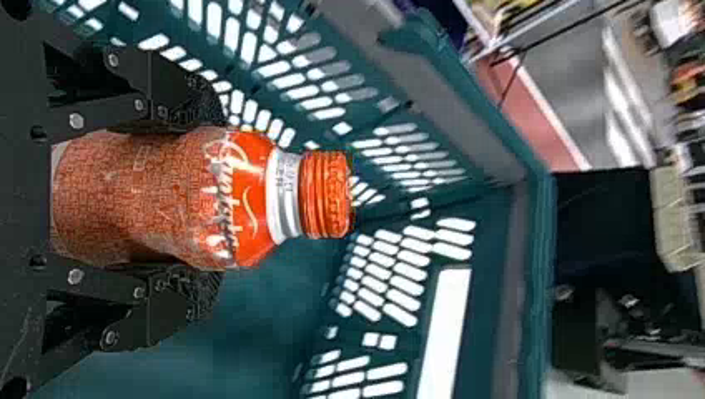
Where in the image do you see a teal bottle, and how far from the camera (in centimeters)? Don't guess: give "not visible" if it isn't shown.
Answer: not visible
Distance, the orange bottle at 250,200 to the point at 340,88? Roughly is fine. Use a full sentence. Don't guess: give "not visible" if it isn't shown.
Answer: The 3D distance between the orange bottle at 250,200 and the point at 340,88 comes to 15cm.
